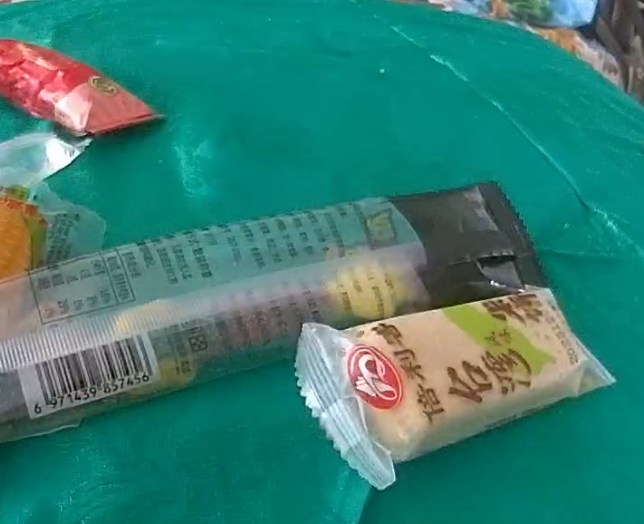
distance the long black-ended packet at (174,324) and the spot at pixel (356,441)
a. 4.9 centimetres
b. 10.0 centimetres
a. 4.9 centimetres
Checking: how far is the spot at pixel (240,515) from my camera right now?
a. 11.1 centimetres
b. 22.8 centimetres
a. 11.1 centimetres
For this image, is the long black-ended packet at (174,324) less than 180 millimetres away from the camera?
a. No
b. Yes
b. Yes
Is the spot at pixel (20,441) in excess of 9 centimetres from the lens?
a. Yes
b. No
a. Yes
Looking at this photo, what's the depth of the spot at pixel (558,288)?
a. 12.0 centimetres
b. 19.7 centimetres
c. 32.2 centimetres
b. 19.7 centimetres
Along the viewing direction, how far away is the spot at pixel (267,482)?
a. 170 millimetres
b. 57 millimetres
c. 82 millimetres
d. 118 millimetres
d. 118 millimetres
